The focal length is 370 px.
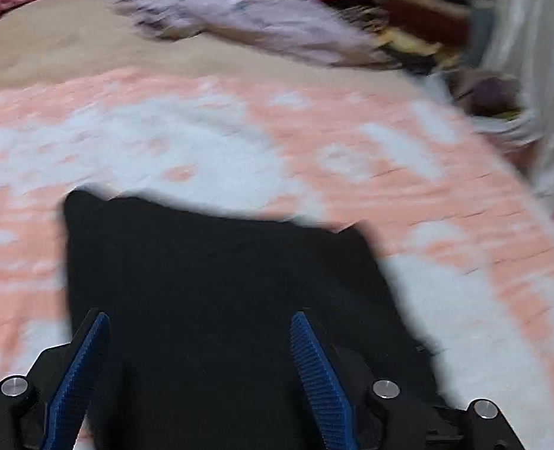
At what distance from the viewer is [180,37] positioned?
0.66 meters

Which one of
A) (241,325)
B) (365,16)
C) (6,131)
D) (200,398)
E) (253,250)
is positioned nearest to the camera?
(200,398)

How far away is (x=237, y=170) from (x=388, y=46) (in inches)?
54.31

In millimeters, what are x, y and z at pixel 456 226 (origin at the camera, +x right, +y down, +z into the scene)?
(201, 2, 370)

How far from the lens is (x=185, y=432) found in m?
0.12

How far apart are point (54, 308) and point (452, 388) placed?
0.28m

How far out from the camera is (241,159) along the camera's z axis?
14.25 inches

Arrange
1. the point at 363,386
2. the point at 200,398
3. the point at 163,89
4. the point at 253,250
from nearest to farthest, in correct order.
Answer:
1. the point at 363,386
2. the point at 200,398
3. the point at 253,250
4. the point at 163,89

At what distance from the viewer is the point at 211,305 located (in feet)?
0.54

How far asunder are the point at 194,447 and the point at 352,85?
63.7cm

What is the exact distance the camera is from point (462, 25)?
1.42 metres

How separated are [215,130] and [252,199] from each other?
11.4 cm

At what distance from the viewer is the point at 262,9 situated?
2.650 feet

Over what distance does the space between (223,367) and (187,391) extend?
0.02 meters

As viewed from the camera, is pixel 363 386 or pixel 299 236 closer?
pixel 363 386

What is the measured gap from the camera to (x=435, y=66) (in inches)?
59.05

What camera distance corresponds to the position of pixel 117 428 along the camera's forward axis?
0.12 metres

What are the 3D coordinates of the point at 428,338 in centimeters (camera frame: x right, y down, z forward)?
(12.1, 8.5, 25.6)

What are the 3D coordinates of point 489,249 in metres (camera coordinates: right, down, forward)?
(0.239, 0.026, 0.357)

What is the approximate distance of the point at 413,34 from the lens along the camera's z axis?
4.794 feet

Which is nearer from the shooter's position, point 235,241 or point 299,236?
point 235,241

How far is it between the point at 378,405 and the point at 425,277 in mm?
260

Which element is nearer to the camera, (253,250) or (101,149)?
(253,250)
